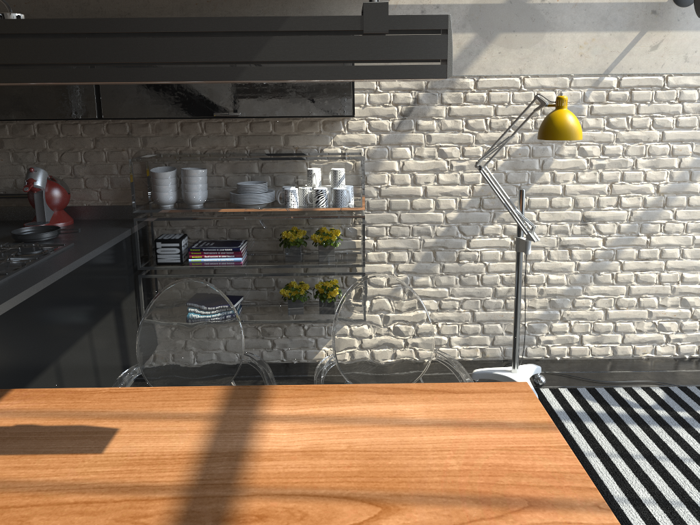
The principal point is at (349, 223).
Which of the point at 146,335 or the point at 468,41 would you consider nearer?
the point at 146,335

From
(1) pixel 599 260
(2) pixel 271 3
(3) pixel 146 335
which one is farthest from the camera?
(1) pixel 599 260

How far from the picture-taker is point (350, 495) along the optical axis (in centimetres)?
133

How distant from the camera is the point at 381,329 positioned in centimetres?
222

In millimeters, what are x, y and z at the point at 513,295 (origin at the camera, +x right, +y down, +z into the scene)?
(993, 441, 3685)

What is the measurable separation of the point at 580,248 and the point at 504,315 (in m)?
0.60

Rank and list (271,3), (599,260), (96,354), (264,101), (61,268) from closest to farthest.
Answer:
(61,268) < (96,354) < (264,101) < (271,3) < (599,260)

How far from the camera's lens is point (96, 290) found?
2.84 metres

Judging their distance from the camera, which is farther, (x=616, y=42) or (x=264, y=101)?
(x=616, y=42)

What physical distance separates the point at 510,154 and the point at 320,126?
111 cm

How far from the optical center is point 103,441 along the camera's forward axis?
1556mm

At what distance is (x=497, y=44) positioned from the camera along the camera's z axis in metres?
3.40

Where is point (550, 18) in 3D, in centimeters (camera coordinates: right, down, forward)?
(112, -114, 337)

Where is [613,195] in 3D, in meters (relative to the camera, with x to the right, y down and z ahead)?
(1.56, -0.16, 3.58)

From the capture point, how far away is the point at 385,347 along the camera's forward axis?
87.2 inches

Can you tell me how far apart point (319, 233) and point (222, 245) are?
1.80ft

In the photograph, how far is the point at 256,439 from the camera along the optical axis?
61.3 inches

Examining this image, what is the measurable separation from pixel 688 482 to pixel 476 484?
66.7 inches

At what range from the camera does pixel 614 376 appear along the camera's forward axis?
11.6 feet

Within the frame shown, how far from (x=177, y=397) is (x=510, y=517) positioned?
3.28 ft

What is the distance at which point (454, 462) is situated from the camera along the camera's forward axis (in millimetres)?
1448

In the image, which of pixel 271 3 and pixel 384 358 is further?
pixel 271 3

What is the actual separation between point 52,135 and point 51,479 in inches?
101
